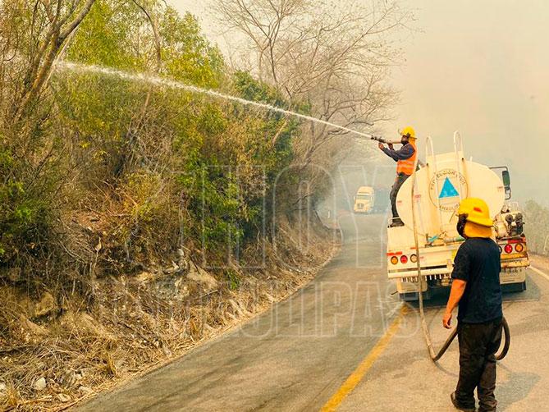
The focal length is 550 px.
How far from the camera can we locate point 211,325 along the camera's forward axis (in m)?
10.7

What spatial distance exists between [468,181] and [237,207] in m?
6.41

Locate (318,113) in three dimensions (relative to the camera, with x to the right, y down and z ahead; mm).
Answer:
(1899, -3958, 23715)

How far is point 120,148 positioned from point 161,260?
2.44 metres

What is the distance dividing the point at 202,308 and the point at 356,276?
23.9 ft

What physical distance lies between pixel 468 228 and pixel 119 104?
7.72 meters

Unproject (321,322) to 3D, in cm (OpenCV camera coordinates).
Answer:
(89, 222, 1056)

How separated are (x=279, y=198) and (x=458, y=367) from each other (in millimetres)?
13952

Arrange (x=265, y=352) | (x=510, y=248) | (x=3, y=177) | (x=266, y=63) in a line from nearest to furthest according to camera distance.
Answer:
(x=3, y=177)
(x=265, y=352)
(x=510, y=248)
(x=266, y=63)

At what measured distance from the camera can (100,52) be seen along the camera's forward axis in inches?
415

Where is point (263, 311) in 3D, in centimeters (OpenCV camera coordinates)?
(-26, 239, 1254)

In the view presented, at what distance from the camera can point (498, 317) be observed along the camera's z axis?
17.3 ft

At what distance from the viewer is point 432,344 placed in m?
7.93

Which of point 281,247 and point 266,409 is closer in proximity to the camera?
point 266,409

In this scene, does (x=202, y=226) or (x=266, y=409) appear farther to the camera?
(x=202, y=226)

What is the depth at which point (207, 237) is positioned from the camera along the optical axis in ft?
42.1

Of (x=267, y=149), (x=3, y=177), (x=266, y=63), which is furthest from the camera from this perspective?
(x=266, y=63)

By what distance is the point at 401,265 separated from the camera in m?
10.4

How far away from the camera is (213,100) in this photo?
13738 mm

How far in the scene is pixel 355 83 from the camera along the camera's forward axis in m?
25.5

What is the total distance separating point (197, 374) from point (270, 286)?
7.13 m

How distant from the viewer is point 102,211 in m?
10.3
